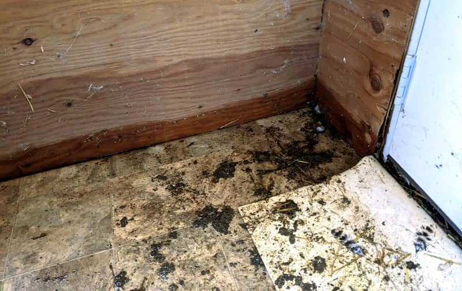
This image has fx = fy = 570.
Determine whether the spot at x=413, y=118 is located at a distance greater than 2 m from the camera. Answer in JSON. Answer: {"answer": false}
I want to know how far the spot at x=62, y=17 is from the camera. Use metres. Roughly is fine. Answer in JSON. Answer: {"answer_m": 1.3}
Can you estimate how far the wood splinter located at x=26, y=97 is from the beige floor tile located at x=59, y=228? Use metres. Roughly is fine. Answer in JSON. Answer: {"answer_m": 0.3}
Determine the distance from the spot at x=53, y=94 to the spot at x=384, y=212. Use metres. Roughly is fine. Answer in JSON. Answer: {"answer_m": 0.9}
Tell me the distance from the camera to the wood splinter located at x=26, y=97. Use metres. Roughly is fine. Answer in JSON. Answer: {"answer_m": 1.4}
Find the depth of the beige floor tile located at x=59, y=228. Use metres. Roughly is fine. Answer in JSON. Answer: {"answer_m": 1.4}
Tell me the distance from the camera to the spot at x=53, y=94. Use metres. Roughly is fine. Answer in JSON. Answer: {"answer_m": 1.4}
